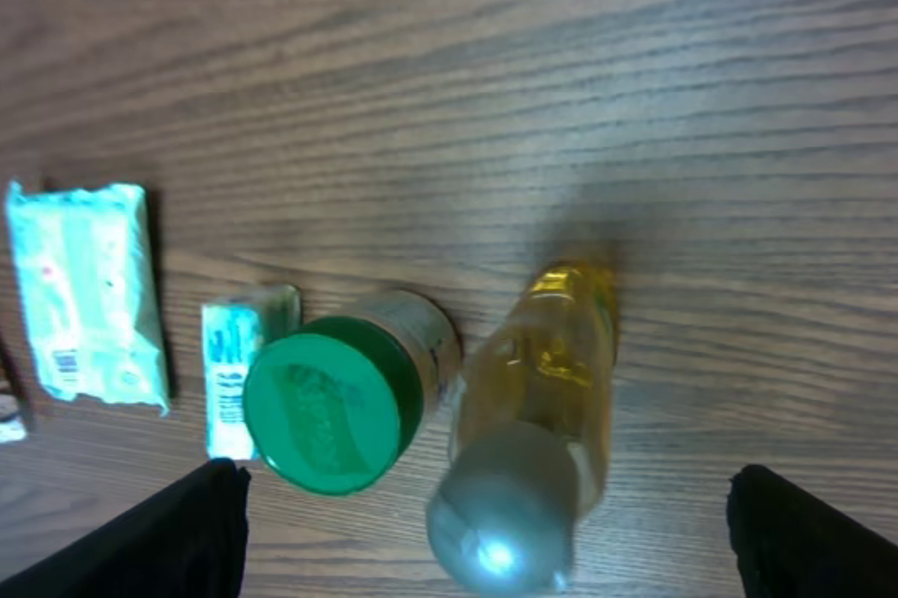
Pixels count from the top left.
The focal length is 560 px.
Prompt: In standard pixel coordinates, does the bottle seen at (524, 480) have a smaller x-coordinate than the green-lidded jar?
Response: No.

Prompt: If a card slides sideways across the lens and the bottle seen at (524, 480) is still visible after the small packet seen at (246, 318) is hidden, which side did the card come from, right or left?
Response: Left.

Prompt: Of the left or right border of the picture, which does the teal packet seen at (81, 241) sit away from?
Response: Right.

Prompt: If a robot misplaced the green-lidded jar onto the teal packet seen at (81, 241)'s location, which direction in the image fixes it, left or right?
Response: Right.

